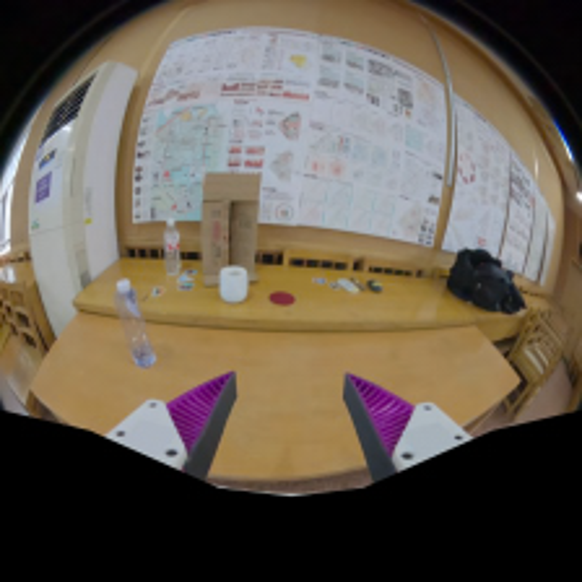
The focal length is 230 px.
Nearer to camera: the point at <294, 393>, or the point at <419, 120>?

the point at <294, 393>

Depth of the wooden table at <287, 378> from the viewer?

0.538 m

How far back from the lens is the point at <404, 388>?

0.527 m

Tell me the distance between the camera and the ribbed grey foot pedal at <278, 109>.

I can't spot any ribbed grey foot pedal.

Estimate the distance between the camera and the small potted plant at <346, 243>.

The camera can't see the small potted plant from here.

